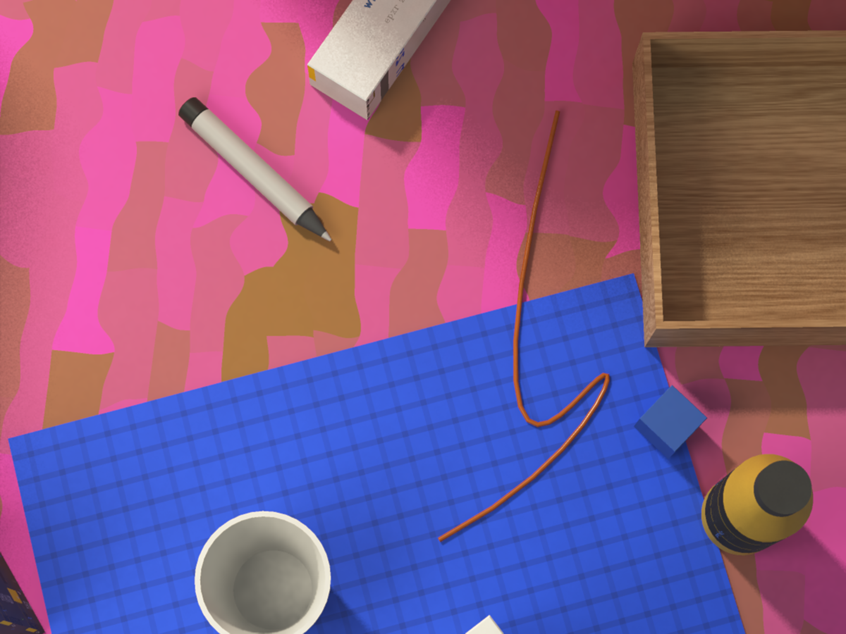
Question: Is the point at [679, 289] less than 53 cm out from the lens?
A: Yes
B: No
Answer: B: No

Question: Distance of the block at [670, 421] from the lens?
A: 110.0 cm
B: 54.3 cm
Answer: A: 110.0 cm

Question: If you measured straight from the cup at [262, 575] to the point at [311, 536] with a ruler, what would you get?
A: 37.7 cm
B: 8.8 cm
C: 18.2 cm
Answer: B: 8.8 cm

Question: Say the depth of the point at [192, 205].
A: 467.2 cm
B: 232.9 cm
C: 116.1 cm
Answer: C: 116.1 cm

